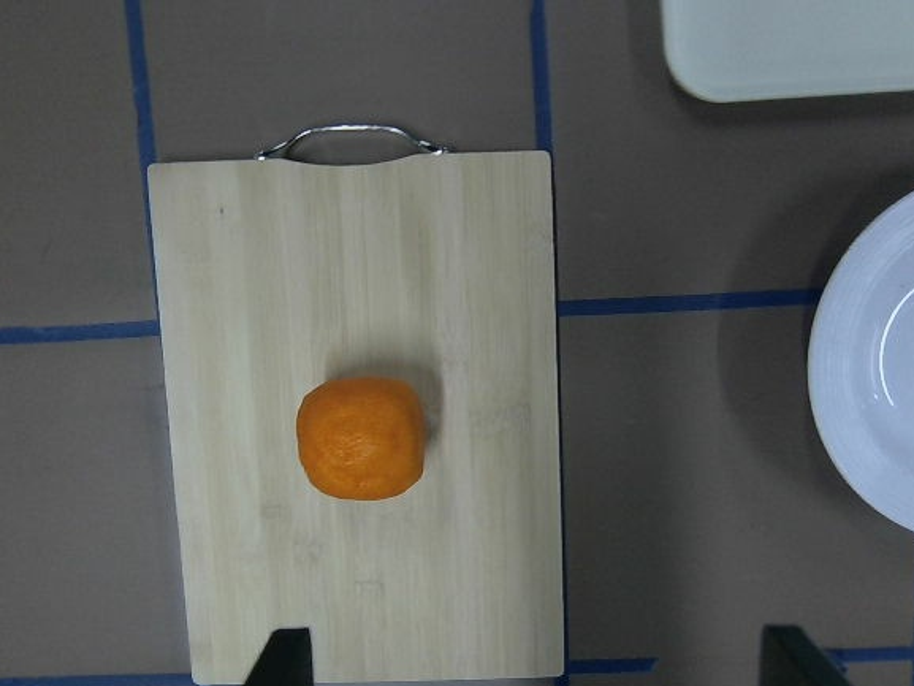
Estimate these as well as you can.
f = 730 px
Report fingertip-to-plate at pixel (892, 333) range.
A. 20.4 centimeters
B. 74.0 centimeters
C. 38.9 centimeters
D. 140.7 centimeters
C
